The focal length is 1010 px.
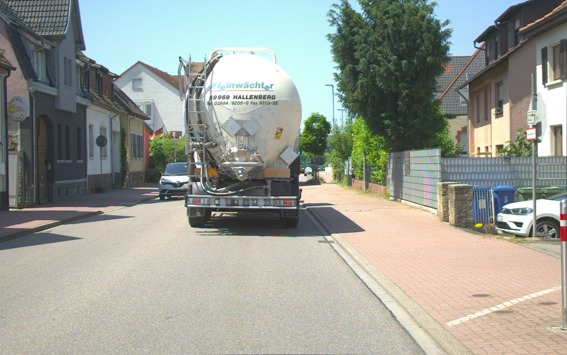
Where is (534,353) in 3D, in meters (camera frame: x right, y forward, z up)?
(1.94, 7.76, -1.37)

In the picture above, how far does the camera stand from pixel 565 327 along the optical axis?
874cm

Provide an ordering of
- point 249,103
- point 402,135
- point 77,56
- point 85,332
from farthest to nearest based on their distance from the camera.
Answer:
point 77,56
point 402,135
point 249,103
point 85,332

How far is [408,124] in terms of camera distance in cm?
3423

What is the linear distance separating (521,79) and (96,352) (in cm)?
3577

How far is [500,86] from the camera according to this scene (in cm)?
4663

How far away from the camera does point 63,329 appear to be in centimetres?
913

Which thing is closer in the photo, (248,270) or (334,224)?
(248,270)

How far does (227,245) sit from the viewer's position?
60.3 feet

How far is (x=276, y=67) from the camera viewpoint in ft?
68.0

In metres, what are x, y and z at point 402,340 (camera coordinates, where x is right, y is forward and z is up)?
(1.03, 8.61, -1.41)

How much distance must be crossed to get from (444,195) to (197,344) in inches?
782

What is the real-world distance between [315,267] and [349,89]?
21.4 m

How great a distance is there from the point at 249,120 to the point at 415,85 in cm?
1374

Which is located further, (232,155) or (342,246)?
(232,155)

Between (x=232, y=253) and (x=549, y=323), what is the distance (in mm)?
8277

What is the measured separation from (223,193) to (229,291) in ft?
28.4

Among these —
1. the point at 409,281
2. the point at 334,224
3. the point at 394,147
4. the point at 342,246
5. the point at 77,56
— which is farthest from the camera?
the point at 77,56

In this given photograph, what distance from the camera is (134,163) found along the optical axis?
61281mm

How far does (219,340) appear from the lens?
28.4 ft

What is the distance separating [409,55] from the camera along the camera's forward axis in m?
33.0

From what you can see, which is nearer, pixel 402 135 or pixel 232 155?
pixel 232 155

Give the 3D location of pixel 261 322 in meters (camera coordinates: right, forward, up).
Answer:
(-0.19, 9.54, -1.39)
